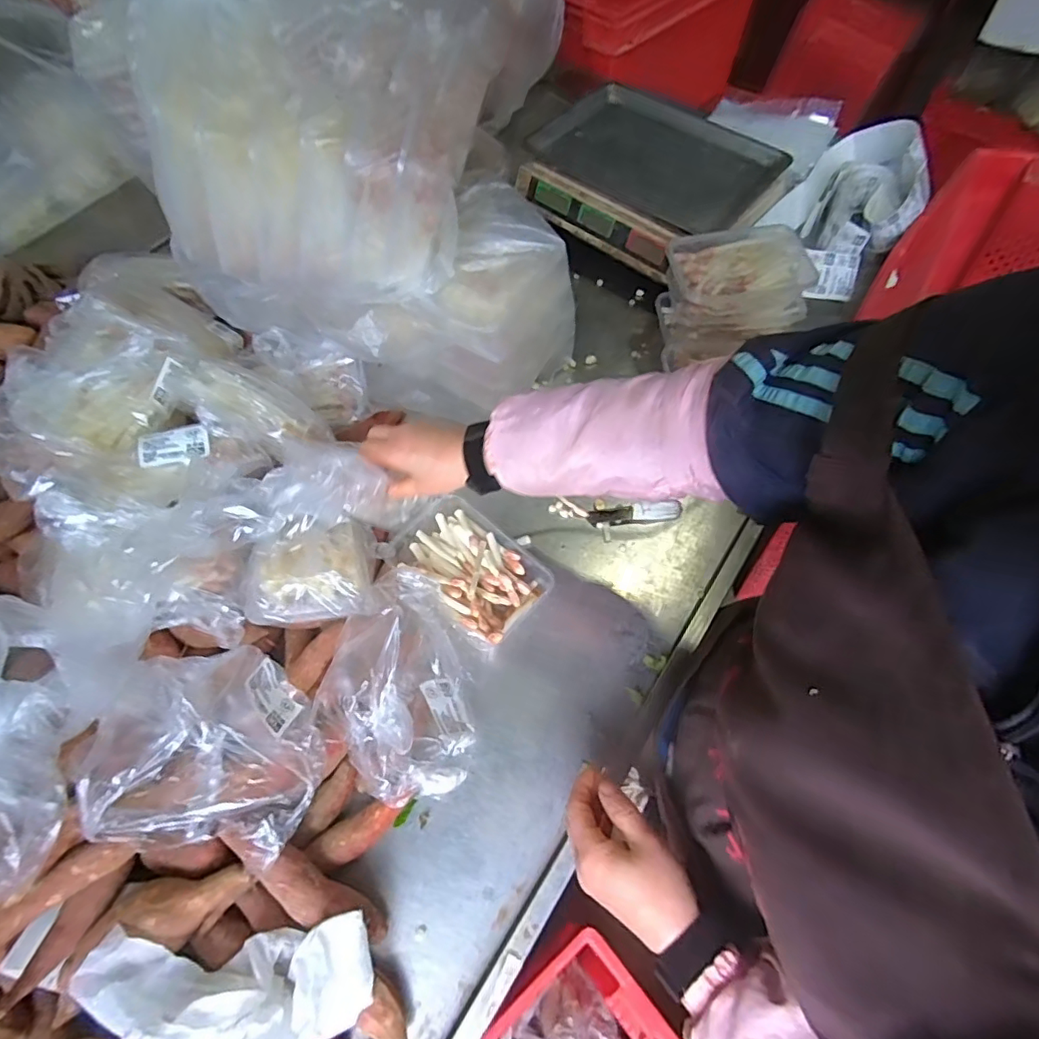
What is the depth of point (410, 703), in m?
0.45
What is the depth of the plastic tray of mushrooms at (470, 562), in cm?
59.7
